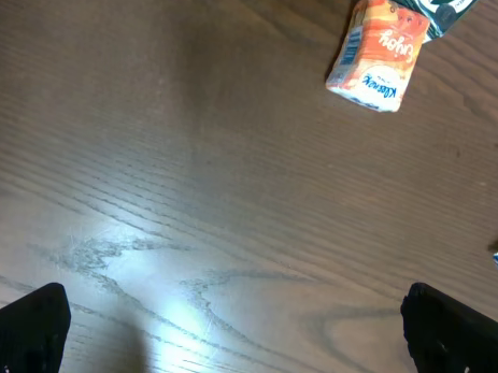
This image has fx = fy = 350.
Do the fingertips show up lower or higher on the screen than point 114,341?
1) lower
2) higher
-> 2)
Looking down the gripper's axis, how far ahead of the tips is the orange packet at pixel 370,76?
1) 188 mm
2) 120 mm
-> 1)
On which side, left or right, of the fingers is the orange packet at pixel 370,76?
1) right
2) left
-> 1)
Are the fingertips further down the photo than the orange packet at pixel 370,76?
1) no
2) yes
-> 2)
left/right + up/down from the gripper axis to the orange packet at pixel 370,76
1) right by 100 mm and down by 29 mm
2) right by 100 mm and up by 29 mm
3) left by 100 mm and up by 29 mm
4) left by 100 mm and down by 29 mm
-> 2)
